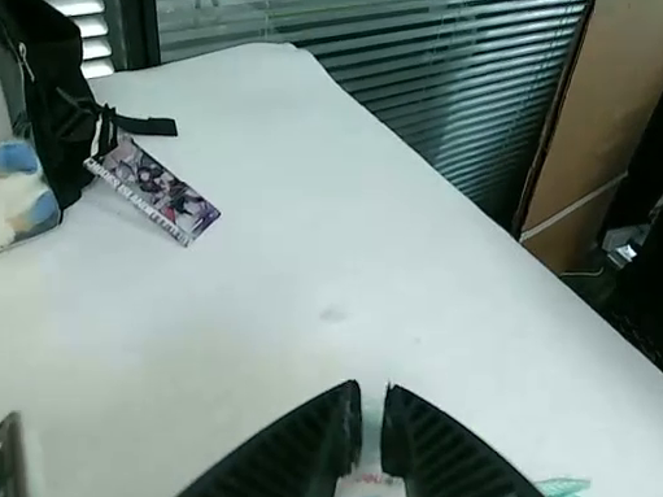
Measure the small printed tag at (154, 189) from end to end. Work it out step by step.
Real span ≈ 9.4 cm
Edges: (109, 152), (203, 230)
Apparent span = √((203 - 109)² + (230 - 152)²) = 122 px
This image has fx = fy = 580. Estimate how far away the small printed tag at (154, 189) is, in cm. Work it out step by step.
Distance = focal length × real span / apparent span = 580 × 9.4 / 122 = 44.7 cm
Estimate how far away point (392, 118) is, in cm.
91.7
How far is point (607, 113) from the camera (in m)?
1.095
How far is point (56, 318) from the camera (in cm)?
40.3
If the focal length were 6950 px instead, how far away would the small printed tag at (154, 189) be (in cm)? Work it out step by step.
Distance = focal length × real span / apparent span = 6950 × 9.4 / 122 = 535.5 cm
